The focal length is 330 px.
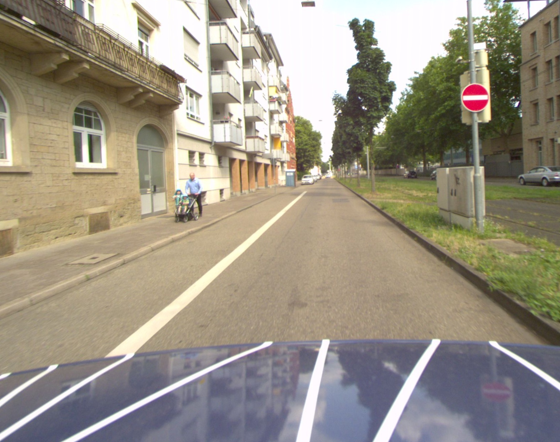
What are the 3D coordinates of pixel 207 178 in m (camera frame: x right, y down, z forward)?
(-3.78, -2.40, 18.30)

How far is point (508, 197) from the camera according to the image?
14269 mm

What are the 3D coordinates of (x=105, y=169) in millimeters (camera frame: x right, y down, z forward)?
(-5207, -1642, 10722)

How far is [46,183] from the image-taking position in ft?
27.8

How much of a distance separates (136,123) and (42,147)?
3928 millimetres

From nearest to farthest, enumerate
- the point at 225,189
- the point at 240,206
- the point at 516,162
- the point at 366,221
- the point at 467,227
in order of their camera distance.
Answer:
the point at 467,227 < the point at 366,221 < the point at 240,206 < the point at 225,189 < the point at 516,162

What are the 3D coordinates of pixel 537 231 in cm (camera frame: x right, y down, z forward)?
(617, 30, 709)

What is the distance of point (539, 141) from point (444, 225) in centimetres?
2795

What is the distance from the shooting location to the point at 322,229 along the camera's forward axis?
9.75 metres

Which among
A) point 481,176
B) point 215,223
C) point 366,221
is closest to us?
point 366,221

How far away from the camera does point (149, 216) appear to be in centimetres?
1321

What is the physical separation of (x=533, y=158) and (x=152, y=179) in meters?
32.4

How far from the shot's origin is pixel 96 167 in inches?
425

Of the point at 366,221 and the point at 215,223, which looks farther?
the point at 215,223

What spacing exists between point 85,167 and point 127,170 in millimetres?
1575

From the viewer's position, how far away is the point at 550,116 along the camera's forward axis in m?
24.4

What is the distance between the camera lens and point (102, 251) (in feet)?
27.8

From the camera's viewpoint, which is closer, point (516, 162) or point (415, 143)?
point (516, 162)

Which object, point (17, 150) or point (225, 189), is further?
point (225, 189)

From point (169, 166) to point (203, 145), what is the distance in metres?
3.98

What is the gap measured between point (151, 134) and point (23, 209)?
6056 mm

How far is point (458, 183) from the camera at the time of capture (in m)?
6.93

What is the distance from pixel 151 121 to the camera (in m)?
12.8
